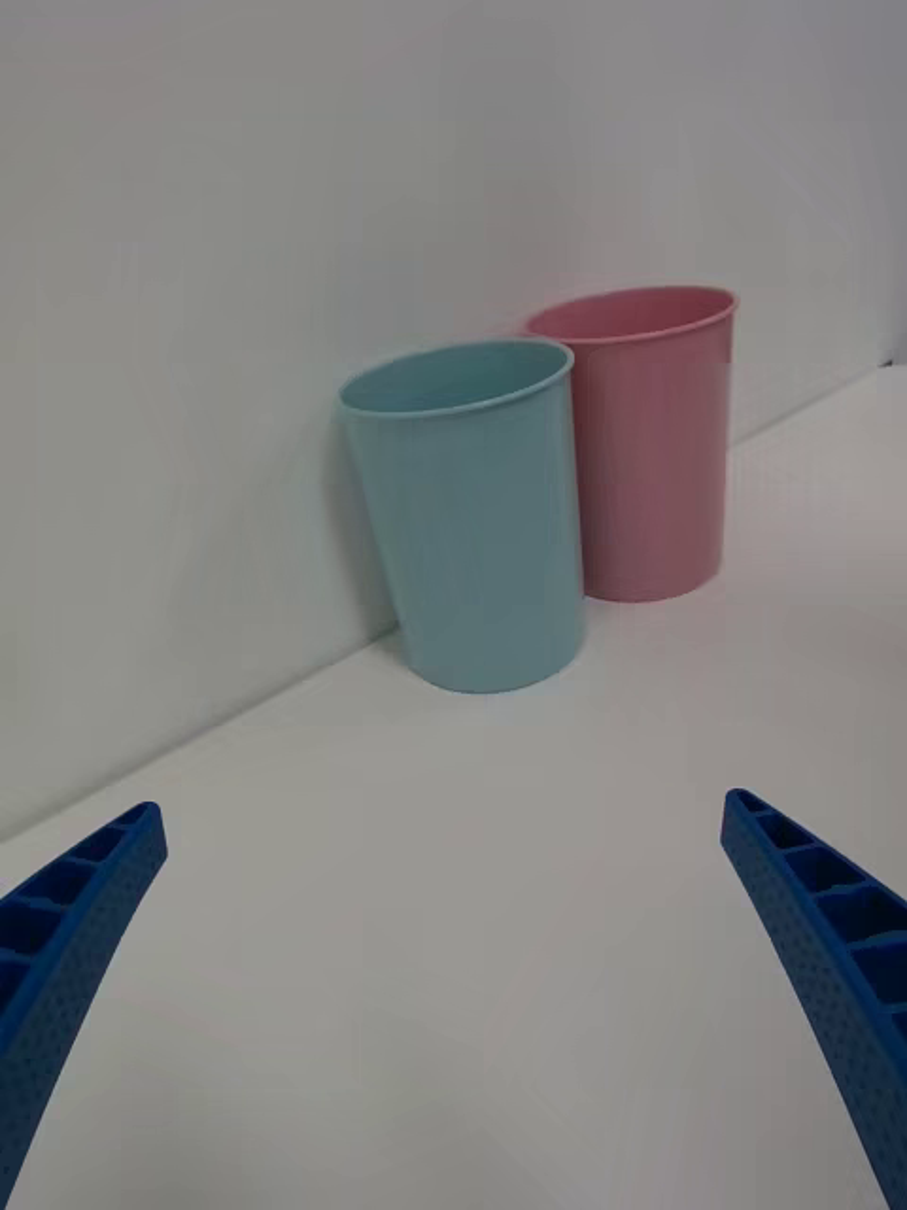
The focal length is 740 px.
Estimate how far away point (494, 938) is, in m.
0.388
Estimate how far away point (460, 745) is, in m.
0.522
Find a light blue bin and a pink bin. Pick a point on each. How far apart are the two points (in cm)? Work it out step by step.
Light blue bin: at (471, 484), depth ≈ 46.9 cm
Pink bin: at (650, 392), depth ≈ 52.8 cm
Difference across the image ≈ 15.0 cm
Depth difference = 52.8 − 46.9 = 5.9 cm
Total distance = √(difference across the image² + depth difference²) = √(15.0² + 5.9²) = 16.1 cm
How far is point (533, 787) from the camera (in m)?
0.476
